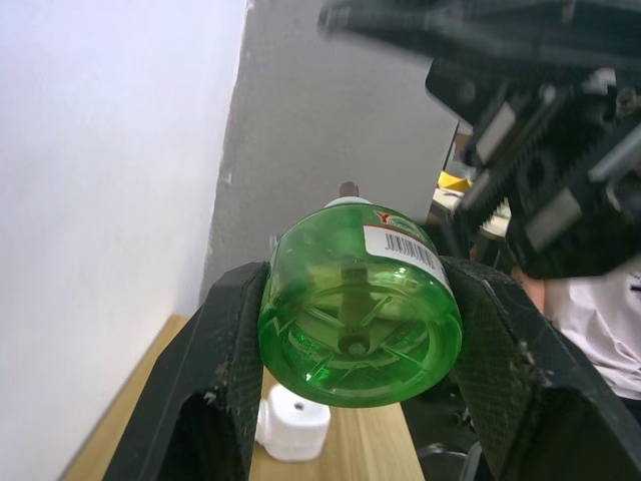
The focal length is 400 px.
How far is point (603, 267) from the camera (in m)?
0.11
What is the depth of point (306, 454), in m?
0.35
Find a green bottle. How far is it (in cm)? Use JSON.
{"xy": [359, 321], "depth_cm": 7.9}
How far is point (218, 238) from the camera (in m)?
0.69
